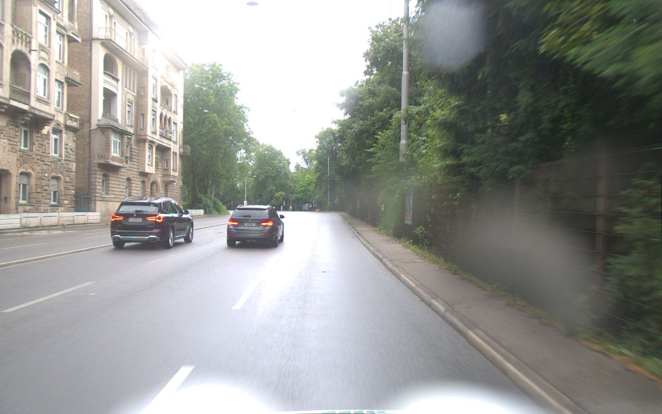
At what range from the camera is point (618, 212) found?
5.86 meters

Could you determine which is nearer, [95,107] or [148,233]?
[148,233]

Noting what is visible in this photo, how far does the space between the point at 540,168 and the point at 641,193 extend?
6.49ft

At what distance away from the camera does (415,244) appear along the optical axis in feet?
61.1

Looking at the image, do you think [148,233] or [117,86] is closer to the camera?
[148,233]

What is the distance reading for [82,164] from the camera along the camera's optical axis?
4742 centimetres

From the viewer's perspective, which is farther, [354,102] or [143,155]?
[143,155]

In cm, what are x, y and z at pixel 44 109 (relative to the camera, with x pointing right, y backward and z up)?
(-1925, -3677, 589)

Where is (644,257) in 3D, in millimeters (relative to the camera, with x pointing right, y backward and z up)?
(2939, -5309, -489)

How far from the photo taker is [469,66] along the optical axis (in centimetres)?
841

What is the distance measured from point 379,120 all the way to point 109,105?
2831cm

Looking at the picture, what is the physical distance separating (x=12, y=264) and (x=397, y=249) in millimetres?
10441

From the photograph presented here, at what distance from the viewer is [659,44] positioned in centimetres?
341

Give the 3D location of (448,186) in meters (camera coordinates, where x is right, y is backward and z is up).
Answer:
(2.75, -13.63, 0.40)

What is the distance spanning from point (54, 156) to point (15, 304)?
119 ft

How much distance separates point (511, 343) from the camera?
5.81 meters

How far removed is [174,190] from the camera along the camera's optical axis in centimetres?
7012

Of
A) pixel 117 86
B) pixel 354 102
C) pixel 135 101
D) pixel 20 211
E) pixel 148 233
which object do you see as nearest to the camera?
pixel 148 233

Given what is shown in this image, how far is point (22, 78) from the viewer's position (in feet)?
115

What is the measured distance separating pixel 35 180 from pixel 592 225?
38159 millimetres

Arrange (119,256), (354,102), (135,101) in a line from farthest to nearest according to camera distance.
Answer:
(135,101) → (354,102) → (119,256)

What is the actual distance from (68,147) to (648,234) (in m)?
43.5

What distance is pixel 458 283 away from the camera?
9.86 metres
